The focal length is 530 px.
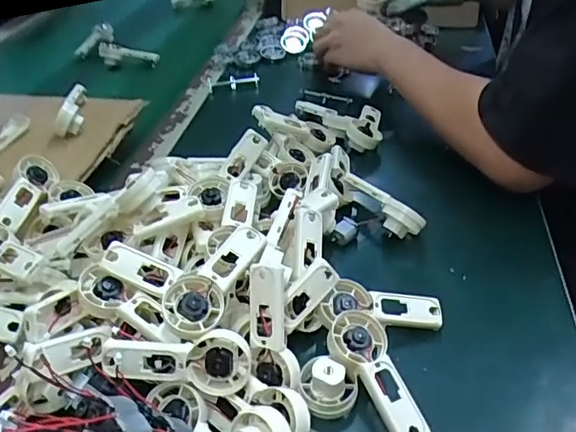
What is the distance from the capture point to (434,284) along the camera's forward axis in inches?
17.43

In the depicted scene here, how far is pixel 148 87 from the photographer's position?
2.694 ft

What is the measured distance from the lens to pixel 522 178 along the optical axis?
49.6 centimetres

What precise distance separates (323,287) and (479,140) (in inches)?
9.03

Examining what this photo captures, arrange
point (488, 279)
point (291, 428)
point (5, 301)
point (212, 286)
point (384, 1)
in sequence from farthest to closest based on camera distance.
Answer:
point (384, 1), point (488, 279), point (5, 301), point (212, 286), point (291, 428)

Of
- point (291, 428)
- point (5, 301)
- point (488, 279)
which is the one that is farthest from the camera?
point (488, 279)

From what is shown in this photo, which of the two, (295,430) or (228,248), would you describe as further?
(228,248)

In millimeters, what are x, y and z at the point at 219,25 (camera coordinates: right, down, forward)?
(-130, -360, 995)

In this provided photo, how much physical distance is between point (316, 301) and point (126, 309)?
0.132 m

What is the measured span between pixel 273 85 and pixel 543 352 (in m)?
0.486

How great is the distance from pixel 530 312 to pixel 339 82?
0.438 metres

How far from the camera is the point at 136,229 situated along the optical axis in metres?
0.403

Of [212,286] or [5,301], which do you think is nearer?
[212,286]

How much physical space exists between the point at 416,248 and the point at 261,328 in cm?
17.7

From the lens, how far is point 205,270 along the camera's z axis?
362mm

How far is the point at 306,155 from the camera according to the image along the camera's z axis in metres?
0.551

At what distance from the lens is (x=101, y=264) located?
368mm

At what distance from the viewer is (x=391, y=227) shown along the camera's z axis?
0.469m

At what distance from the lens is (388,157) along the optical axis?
1.875 feet

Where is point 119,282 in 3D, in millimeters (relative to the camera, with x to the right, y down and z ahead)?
(-119, 47, 374)

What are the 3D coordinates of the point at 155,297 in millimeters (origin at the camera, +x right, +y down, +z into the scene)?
(-92, 57, 368)

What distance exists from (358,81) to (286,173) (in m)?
0.266
